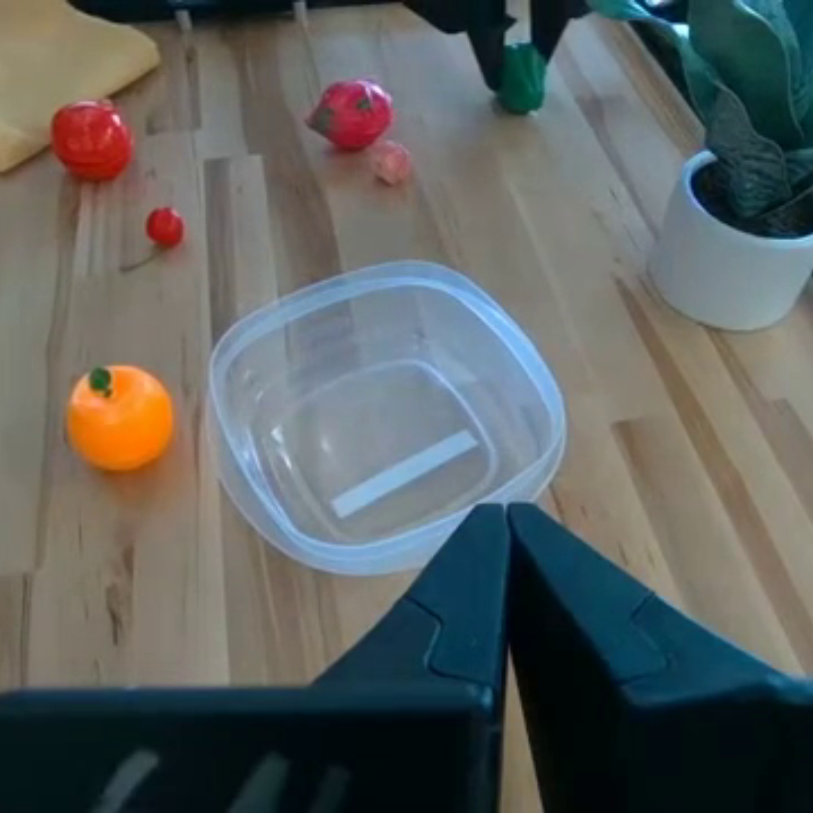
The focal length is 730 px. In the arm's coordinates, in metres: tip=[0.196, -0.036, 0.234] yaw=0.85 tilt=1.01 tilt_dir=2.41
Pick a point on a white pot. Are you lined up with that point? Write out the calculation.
White pot: at (732, 274)
Where the gripper would land if lowered vertically: (443, 811)
Gap right in the picture ≈ 0.178 m
Gap up in the picture ≈ 0.290 m
Picture right, in the arm's axes = (cos(yaw), sin(yaw)) = (cos(0.85), sin(0.85)) = (0.660, 0.751)
Picture up, in the arm's axes = (-sin(yaw), cos(yaw)) = (-0.751, 0.660)
Move = gap right · picture right + gap up · picture up = 0.178 · (0.660, 0.751) + 0.290 · (-0.751, 0.660) = (-0.100, 0.325) m
Goal = tip + move = (0.196, -0.036) + (-0.100, 0.325) = (0.096, 0.289) m
Distance to move = √((-0.100)² + 0.325²) = 0.340 m
Lined up (within 0.02 m)? 0.340 ≥ 0.02, so no
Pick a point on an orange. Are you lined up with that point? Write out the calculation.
Orange: at (120, 405)
Where the gripper would land if lowered vertically: (443, 811)
Gap right in the picture ≈ -0.167 m
Gap up in the picture ≈ 0.174 m
Picture right, in the arm's axes = (cos(yaw), sin(yaw)) = (cos(0.85), sin(0.85)) = (0.660, 0.751)
Picture up, in the arm's axes = (-sin(yaw), cos(yaw)) = (-0.751, 0.660)
Move = gap right · picture right + gap up · picture up = -0.167 · (0.660, 0.751) + 0.174 · (-0.751, 0.660) = (-0.241, -0.011) m
Goal = tip + move = (0.196, -0.036) + (-0.241, -0.011) = (-0.045, -0.047) m
Distance to move = √((-0.241)² + (-0.011)²) = 0.241 m
Lined up (within 0.02 m)? 0.241 ≥ 0.02, so no
